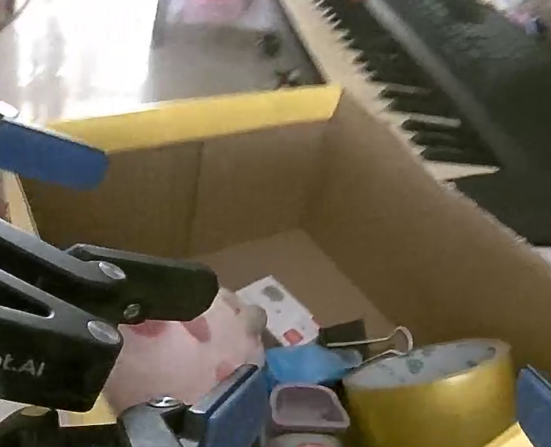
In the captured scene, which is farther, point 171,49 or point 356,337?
point 171,49

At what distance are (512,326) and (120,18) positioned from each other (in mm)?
2718

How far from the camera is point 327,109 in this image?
0.369 meters

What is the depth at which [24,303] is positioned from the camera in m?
0.102

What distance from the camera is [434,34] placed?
2.434 ft

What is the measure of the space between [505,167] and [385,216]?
9.42 inches

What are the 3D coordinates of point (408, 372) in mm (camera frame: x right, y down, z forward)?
(60, 69, 261)

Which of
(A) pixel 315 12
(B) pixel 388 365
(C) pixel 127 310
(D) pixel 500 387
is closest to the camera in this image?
(C) pixel 127 310

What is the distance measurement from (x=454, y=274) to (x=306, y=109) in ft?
0.451

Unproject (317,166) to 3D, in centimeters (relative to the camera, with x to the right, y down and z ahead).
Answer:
(2.7, -3.8, 39.3)

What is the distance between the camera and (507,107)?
59.3 centimetres

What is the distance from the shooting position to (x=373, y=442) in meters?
0.256

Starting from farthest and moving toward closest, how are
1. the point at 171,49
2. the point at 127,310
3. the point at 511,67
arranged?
the point at 171,49, the point at 511,67, the point at 127,310

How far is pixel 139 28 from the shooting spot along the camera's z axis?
101.14 inches

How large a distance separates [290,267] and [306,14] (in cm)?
52.9

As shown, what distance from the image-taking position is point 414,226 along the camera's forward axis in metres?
0.322

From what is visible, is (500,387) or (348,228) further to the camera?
(348,228)

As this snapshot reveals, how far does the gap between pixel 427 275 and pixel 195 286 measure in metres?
0.182

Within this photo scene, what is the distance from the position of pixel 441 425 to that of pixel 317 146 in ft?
0.690

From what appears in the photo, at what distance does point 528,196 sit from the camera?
48.4 cm

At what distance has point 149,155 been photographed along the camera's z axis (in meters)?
0.315

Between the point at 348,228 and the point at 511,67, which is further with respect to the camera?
the point at 511,67

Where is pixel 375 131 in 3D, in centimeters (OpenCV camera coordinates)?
(5.8, -5.5, 34.1)
